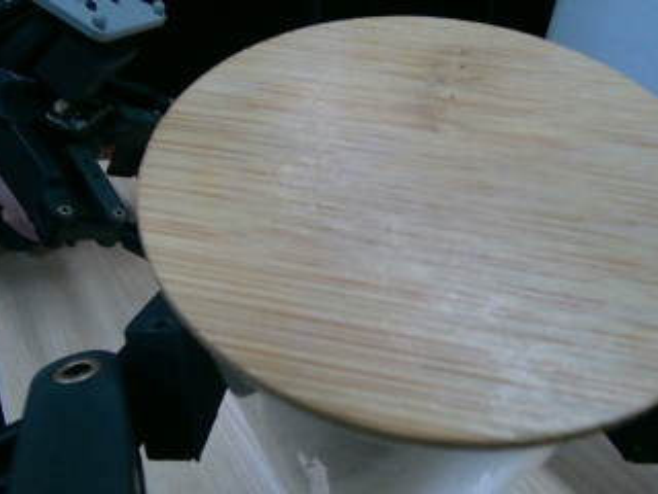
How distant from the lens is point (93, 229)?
0.200 m

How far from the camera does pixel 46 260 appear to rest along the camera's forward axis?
0.975 ft

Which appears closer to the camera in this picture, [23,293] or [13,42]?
[13,42]

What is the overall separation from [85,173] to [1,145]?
0.037m

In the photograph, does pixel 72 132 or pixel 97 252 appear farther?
pixel 97 252

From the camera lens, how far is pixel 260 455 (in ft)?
0.651

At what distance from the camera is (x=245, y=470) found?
0.636 ft

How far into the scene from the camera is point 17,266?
0.963 ft

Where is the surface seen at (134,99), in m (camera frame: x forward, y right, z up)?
(0.265, -0.113, 0.086)

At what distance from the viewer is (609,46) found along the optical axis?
151.0 cm

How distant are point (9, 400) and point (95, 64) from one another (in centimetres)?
16.2

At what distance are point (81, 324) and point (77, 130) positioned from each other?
107 mm

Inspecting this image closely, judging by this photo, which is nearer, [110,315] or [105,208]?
[105,208]

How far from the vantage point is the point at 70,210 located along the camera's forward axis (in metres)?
0.194

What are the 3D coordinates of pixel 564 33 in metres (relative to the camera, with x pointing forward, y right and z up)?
(1.601, 0.874, 0.790)

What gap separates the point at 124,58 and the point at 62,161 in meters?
0.055

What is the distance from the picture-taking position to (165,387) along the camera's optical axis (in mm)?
76
